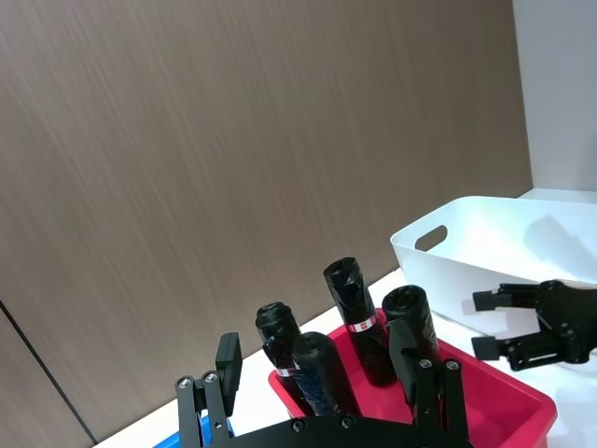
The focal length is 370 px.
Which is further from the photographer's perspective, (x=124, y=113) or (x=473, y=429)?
(x=124, y=113)

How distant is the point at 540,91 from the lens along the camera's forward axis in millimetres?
730

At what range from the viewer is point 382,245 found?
683 mm

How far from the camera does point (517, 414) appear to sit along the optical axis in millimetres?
324

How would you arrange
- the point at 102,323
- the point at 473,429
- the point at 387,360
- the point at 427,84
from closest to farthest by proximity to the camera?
the point at 473,429 < the point at 387,360 < the point at 102,323 < the point at 427,84

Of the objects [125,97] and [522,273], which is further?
[522,273]

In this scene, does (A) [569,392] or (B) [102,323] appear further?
(B) [102,323]

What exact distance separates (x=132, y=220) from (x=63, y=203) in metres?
0.08

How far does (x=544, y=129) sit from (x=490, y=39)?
21.7cm

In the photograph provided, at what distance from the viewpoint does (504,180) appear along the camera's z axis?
0.81 metres

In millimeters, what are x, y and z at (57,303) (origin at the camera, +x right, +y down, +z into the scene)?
(-307, 108, 461)

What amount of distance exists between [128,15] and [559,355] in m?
0.57

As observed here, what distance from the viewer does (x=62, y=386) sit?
0.48m

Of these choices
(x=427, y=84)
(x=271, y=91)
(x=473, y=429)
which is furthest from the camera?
(x=427, y=84)

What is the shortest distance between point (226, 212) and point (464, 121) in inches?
19.87

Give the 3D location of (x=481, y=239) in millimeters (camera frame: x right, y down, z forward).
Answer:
(313, 36, 629)

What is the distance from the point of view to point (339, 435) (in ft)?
0.41

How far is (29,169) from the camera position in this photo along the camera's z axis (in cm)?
42.9

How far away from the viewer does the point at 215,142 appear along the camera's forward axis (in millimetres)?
522

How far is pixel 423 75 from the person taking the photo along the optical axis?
0.66 m

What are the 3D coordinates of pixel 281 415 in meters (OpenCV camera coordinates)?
(-0.024, 0.250, 0.463)

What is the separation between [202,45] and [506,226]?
534mm

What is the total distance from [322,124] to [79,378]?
50.3cm
